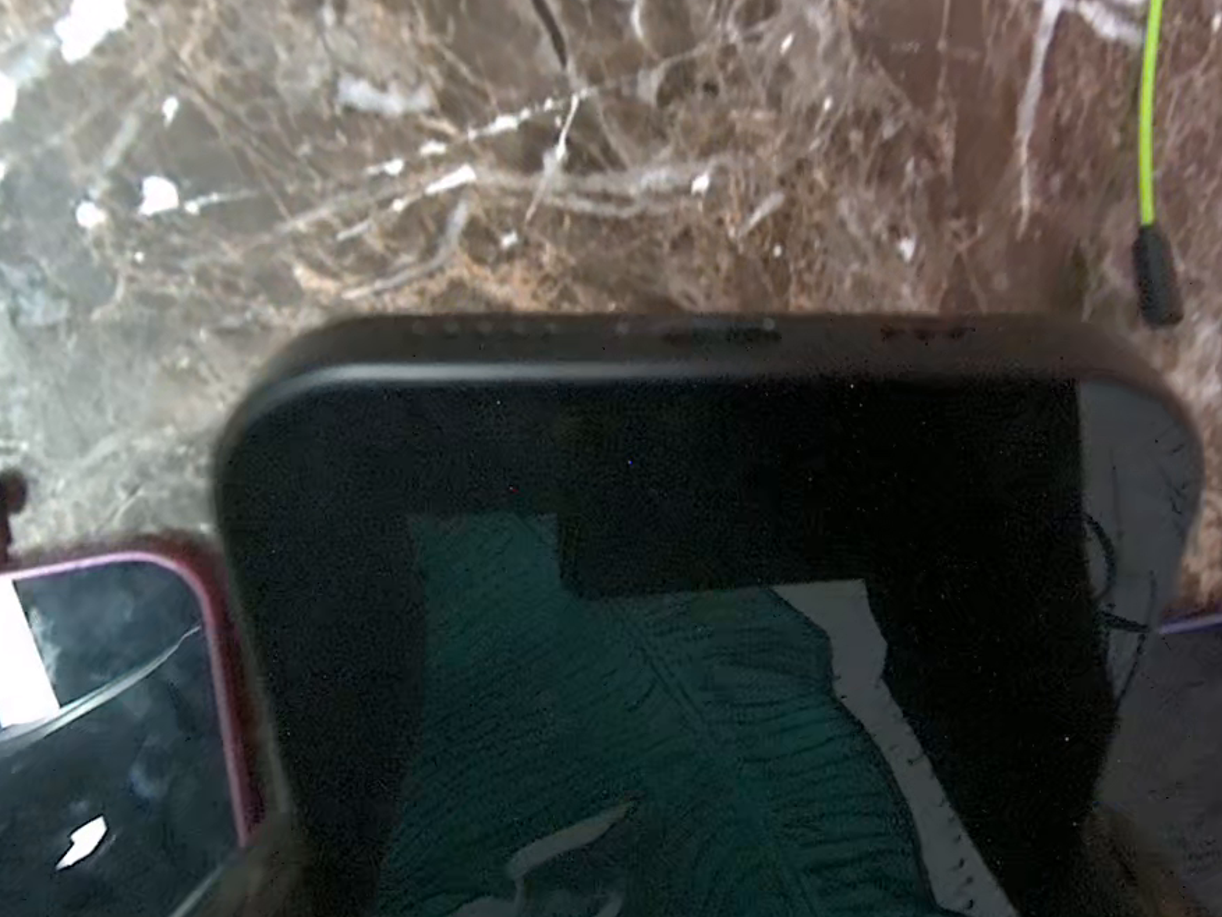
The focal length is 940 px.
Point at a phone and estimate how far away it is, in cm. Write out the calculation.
Pixel: (705, 604)
Edges: (270, 728), (1115, 719)
Apparent size = √((1115 - 270)² + (728 - 719)²) = 845 px
True size ≈ 6.6 cm
Depth = focal length × true size / apparent size = 940 × 6.6 / 845 = 7.3 cm
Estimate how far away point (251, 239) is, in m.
0.157
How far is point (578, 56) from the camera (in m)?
0.170
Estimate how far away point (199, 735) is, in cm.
15.7
